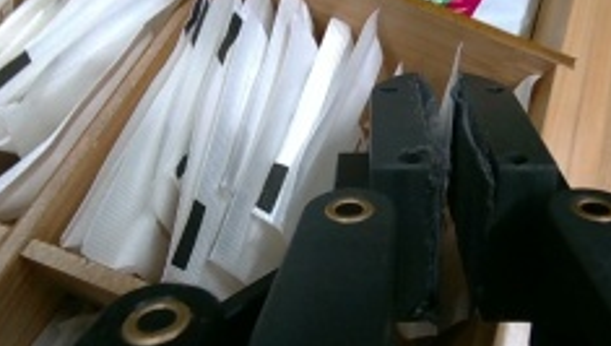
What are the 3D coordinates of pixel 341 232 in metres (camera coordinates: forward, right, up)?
(0.071, 0.005, -0.007)

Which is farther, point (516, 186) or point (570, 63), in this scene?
point (570, 63)

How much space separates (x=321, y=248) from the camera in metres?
0.068

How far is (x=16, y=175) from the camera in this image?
91 mm

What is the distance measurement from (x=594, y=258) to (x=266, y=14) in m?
0.077

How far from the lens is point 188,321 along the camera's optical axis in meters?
0.062

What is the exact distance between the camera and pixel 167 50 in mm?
99

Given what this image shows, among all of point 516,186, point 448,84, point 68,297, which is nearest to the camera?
point 516,186

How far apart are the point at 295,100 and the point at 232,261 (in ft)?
0.108

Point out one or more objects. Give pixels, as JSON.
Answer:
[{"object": "white tea sachet", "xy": [451, 87]}]

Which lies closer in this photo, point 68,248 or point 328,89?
point 68,248

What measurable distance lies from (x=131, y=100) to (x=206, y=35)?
1.7 centimetres

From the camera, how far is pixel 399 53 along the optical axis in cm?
11.9

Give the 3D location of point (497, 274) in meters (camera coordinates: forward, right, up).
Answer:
(0.078, 0.028, -0.015)

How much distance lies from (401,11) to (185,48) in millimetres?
43

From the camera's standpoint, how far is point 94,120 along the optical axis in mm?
92

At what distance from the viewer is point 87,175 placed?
9.0cm

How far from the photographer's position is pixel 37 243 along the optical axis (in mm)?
85
